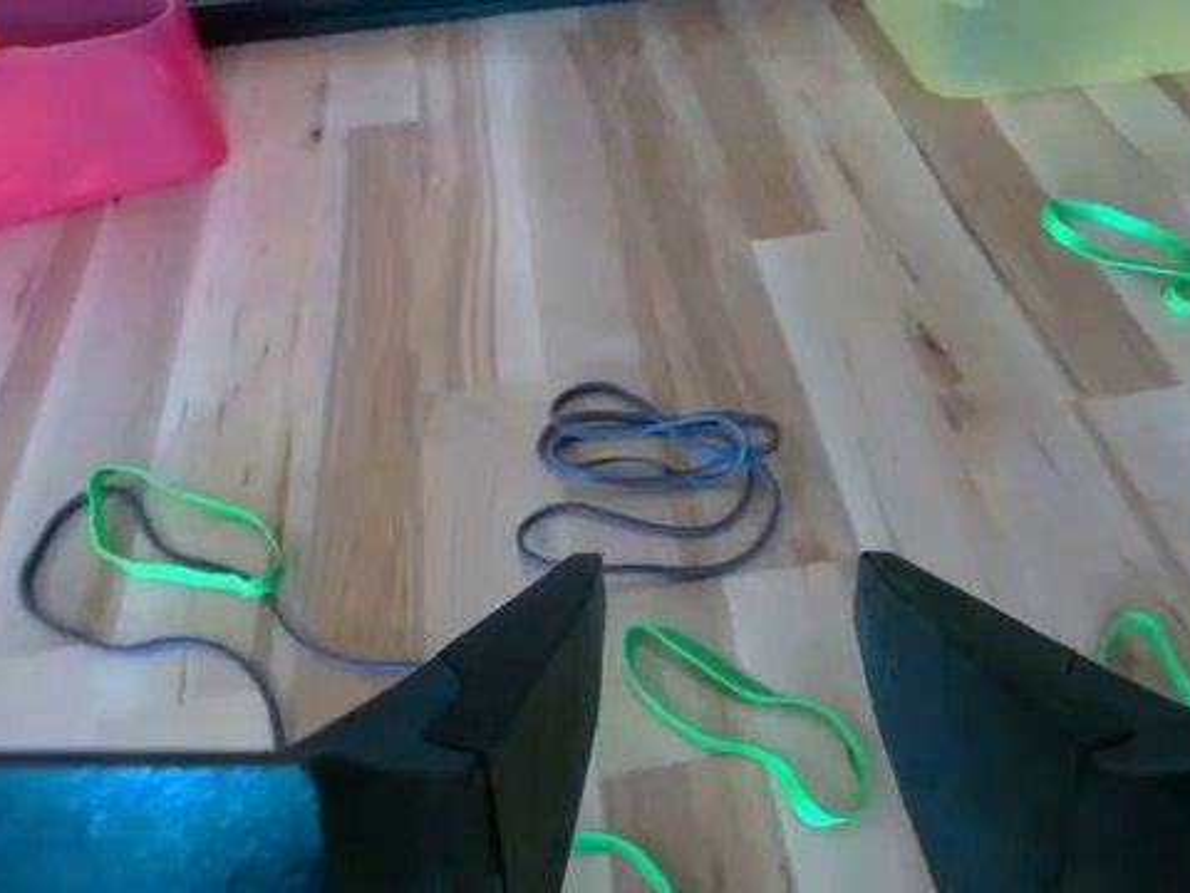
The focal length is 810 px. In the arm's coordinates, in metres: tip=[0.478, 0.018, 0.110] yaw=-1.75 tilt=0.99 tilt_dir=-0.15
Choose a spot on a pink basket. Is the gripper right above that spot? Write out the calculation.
Pink basket: pixel (35, 132)
Spot straight below the gripper: (730, 806)
Offset right in the image ~ -0.260 m
Offset up in the image ~ 0.233 m
Image right, in the arm's axes = (cos(yaw), sin(yaw)) = (cos(-1.75), sin(-1.75)) = (-0.178, -0.984)
Image up, in the arm's axes = (-sin(yaw), cos(yaw)) = (0.984, -0.178)
Move = offset right * image right + offset up * image up = -0.260 * (-0.178, -0.984) + 0.233 * (0.984, -0.178) = (0.276, 0.214) m
Target = tip + move = (0.478, 0.018) + (0.276, 0.214) = (0.754, 0.232) m
Distance to move = sqrt(0.276**2 + 0.214**2) = 0.349 m
Lined up (within 0.02 m)? 0.349 >= 0.02, so no
